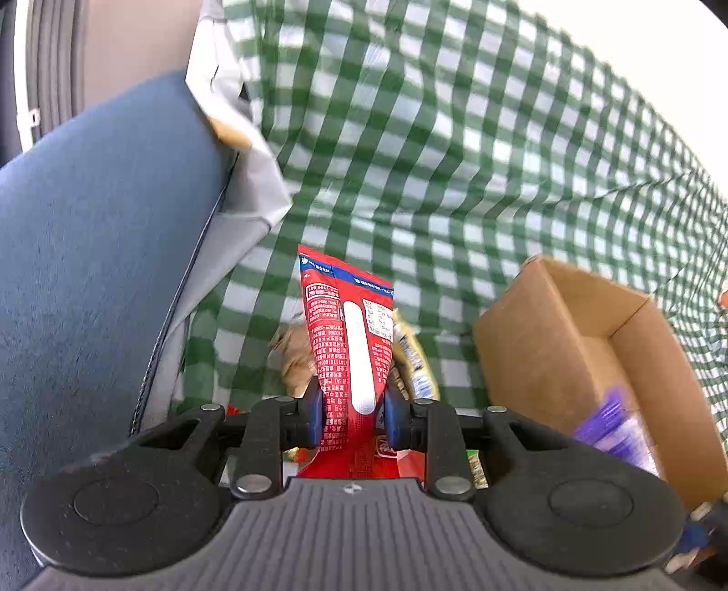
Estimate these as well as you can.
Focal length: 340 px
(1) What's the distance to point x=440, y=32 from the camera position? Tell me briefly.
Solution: Roughly 0.371 m.
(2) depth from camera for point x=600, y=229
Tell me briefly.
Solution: I'd estimate 0.562 m.
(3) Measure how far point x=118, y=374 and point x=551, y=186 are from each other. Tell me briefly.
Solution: I get 0.632 m.
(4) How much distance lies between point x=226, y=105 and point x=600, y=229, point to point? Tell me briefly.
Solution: 0.708 m
